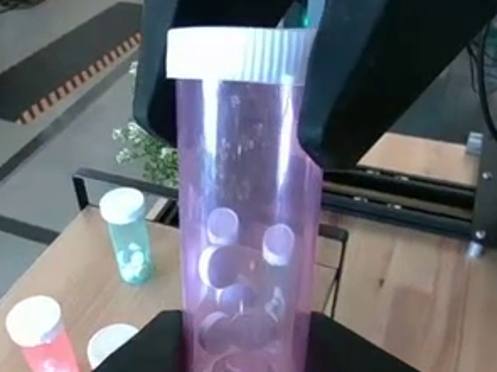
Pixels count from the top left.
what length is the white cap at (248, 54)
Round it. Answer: Roughly 2 cm
